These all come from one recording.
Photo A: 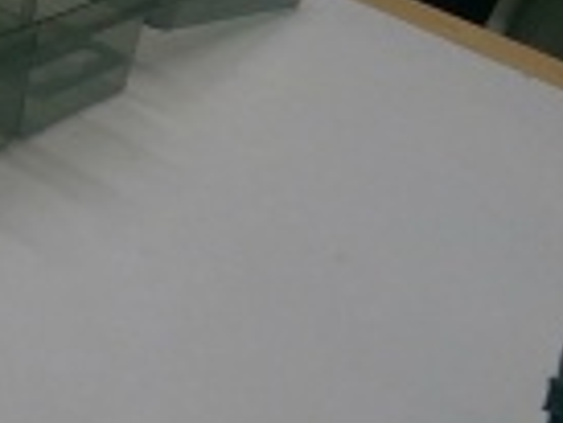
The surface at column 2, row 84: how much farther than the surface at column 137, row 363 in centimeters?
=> Depth difference is 3.3 cm.
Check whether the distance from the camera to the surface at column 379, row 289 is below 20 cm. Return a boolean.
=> false
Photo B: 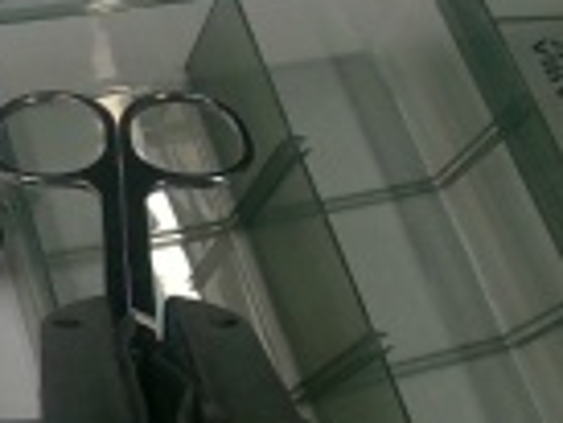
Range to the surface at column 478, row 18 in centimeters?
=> Its depth is about 25.4 cm.
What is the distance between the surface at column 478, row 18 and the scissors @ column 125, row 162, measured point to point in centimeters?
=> The distance is about 14.1 cm.
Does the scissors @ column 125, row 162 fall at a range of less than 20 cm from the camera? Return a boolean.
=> true
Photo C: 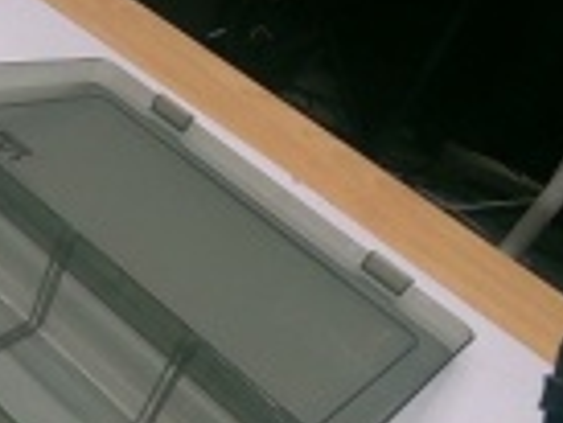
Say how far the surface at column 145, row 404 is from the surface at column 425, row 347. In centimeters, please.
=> 12.5 cm
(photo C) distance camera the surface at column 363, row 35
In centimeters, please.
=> 191.2 cm, roughly.
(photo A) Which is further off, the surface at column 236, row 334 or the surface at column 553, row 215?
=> The surface at column 553, row 215, I'd say.
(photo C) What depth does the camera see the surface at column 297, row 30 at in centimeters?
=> I'd estimate 197.6 cm.
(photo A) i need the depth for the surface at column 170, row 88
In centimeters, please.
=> Maybe 33.0 cm.
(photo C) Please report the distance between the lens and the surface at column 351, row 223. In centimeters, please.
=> 40.5 cm, roughly.
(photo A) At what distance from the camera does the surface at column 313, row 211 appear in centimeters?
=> The surface at column 313, row 211 sits about 29.3 cm away.
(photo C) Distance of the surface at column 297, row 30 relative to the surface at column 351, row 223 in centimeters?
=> ~161.5 cm
